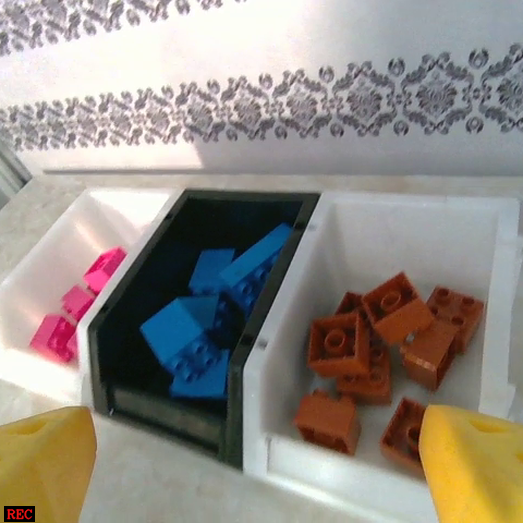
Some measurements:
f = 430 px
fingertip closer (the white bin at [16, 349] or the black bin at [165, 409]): The black bin
